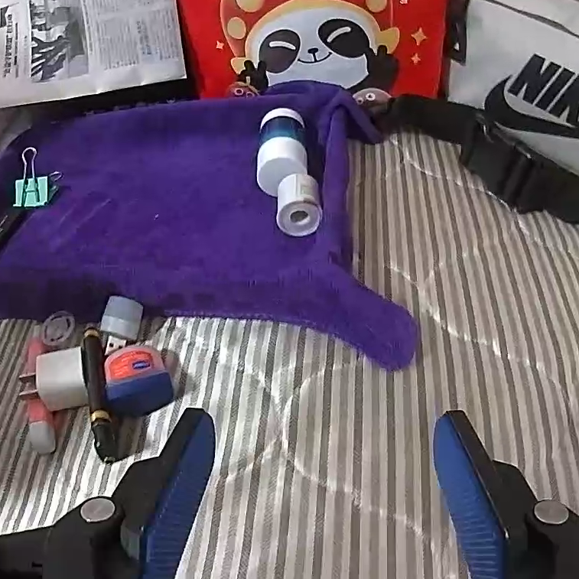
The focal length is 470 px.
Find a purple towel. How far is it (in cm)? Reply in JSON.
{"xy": [159, 216], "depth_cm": 33.1}
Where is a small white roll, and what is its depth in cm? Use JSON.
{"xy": [299, 212], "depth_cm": 29.4}
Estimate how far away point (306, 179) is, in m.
0.301
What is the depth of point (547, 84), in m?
0.297
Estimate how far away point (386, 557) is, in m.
0.181
